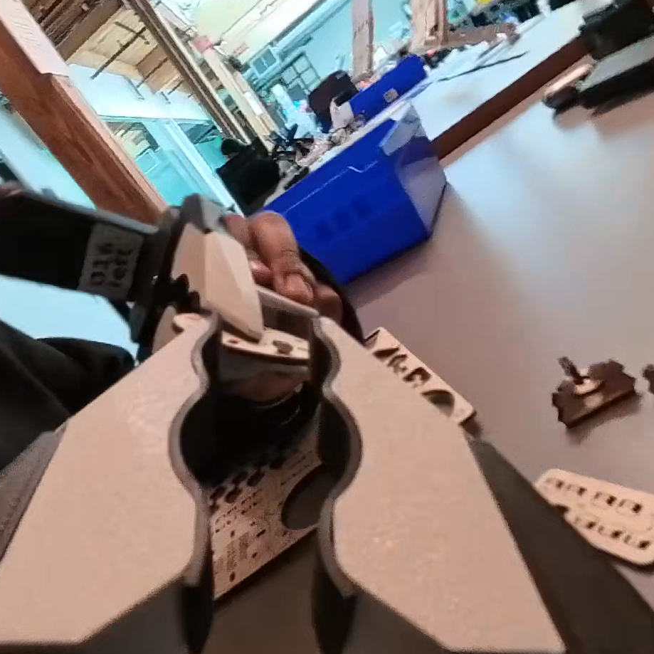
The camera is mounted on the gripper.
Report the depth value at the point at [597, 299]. 12.6in
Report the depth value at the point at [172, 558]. 2.7in
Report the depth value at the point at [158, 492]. 3.1in
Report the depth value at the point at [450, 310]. 16.5in
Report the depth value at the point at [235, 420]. 15.6in
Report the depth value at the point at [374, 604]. 2.6in
